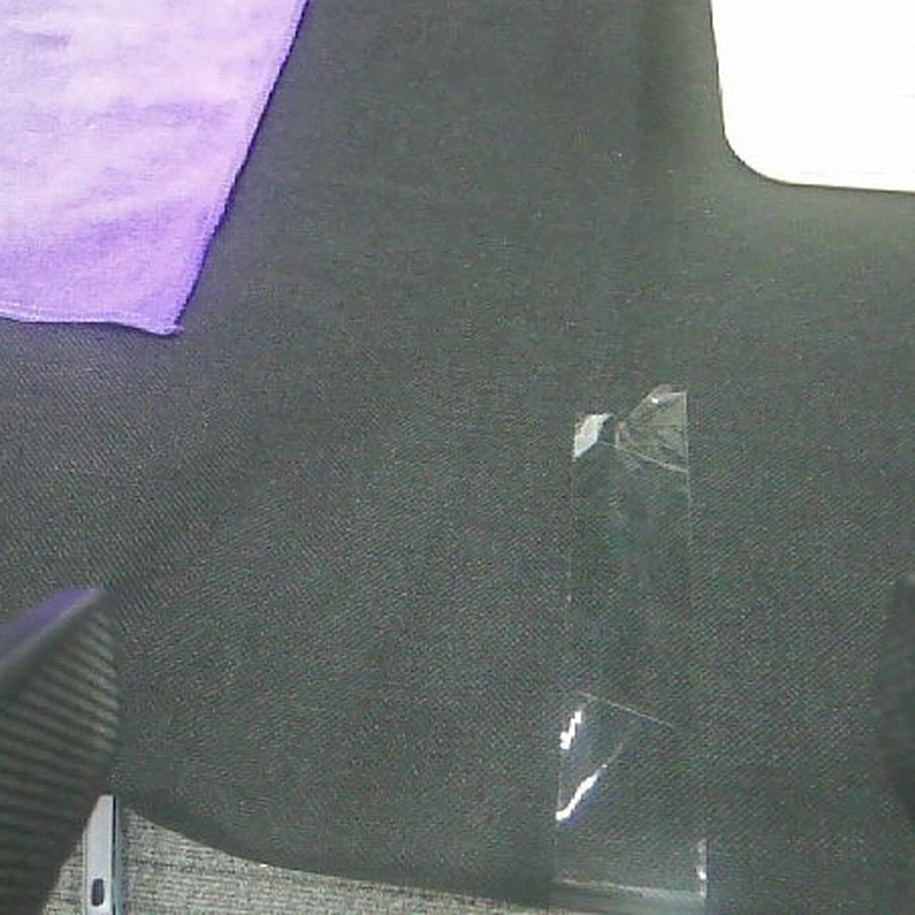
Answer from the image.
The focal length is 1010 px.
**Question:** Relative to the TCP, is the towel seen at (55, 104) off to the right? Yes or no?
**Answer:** No.

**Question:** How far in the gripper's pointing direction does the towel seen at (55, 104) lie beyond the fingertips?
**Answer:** 39.9cm.

